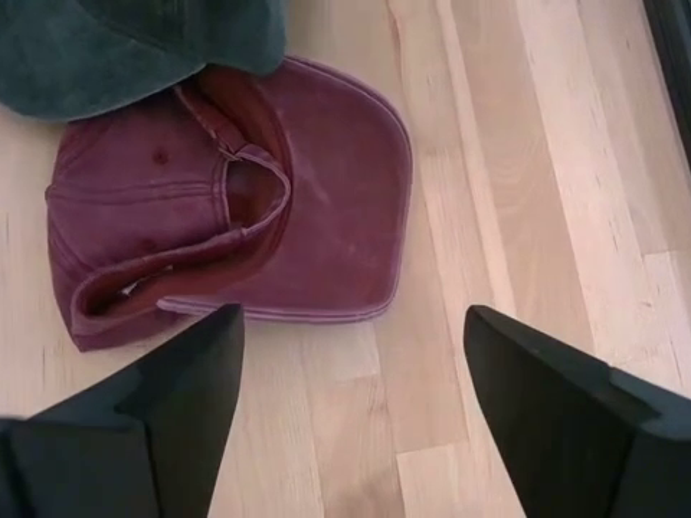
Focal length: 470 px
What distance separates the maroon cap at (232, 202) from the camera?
I'd say 27.8cm.
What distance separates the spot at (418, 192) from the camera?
I'd say 31.6cm.
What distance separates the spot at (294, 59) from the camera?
I'd say 26.6cm.
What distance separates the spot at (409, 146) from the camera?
I'd say 29.3cm.
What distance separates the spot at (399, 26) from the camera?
I'd say 33.5cm.
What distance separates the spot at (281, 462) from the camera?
I'd say 27.2cm.
